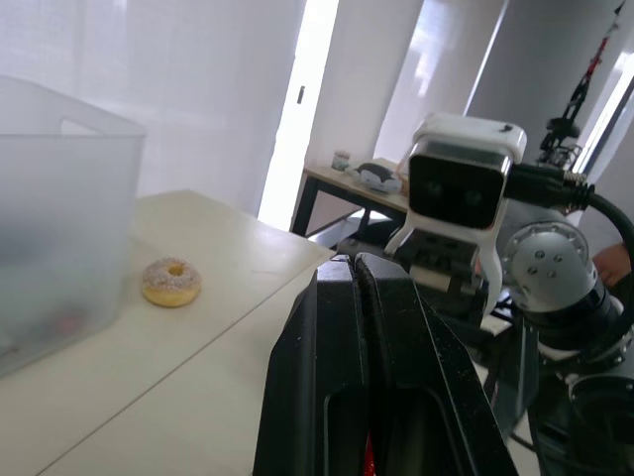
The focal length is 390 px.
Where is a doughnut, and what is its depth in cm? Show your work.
Position in the image: (170, 283)
Edges: (142, 282), (201, 282)
Apparent size = 201 - 142 = 59 px
True size ~ 7.4 cm
Distance = focal length * true size / apparent size = 390 * 7.4 / 59 = 48.9 cm
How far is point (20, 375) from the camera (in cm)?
34.9
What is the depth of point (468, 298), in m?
0.179
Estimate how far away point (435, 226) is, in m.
0.196
